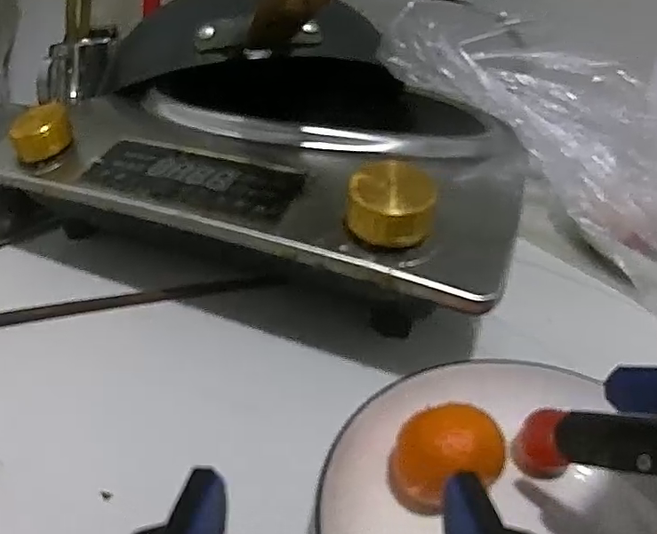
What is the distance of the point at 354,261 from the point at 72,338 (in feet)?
0.494

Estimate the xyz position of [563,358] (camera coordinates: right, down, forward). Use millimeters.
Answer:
(141, 51, 302)

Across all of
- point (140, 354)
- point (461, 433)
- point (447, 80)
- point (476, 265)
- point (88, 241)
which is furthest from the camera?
point (447, 80)

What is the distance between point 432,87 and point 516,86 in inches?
3.49

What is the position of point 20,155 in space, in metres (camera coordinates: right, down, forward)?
(-0.185, -0.073, 0.289)

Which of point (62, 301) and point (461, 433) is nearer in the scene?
point (461, 433)

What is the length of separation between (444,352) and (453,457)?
5.00 inches

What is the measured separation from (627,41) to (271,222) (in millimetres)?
562

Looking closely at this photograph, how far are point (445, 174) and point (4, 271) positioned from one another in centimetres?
28.1

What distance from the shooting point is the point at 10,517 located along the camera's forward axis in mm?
160

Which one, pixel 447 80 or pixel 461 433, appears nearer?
pixel 461 433

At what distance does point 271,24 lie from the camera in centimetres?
25.6

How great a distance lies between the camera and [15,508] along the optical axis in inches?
6.47

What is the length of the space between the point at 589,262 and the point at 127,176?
368 mm

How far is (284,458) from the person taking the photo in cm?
20.9

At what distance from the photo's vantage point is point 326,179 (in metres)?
0.278

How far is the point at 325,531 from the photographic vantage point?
14.6 centimetres

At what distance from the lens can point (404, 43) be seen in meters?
0.417

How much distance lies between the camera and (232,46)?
38.4cm

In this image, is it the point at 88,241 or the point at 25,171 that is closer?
the point at 25,171

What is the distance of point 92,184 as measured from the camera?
0.278m

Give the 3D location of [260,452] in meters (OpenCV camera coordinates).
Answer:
(-0.028, 0.075, 0.211)

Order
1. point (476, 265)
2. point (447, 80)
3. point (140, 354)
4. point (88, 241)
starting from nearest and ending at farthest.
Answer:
point (476, 265) → point (140, 354) → point (88, 241) → point (447, 80)
